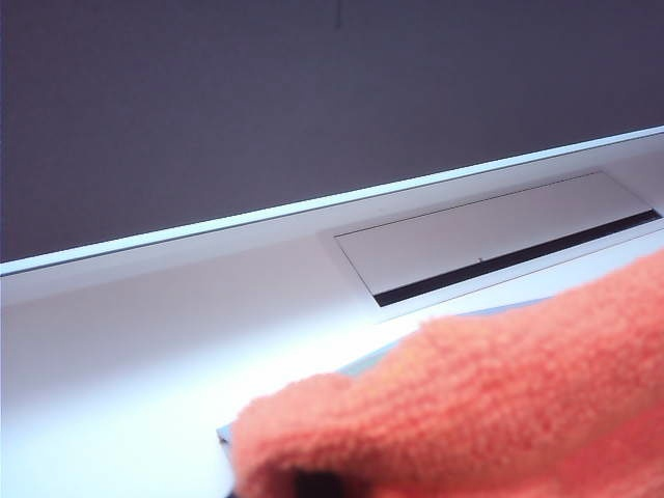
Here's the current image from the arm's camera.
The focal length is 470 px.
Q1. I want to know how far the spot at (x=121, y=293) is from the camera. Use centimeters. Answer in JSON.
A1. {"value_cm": 38.1}

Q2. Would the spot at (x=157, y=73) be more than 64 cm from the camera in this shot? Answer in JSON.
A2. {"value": false}

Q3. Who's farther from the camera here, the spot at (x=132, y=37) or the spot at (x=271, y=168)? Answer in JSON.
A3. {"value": "spot at (x=271, y=168)"}

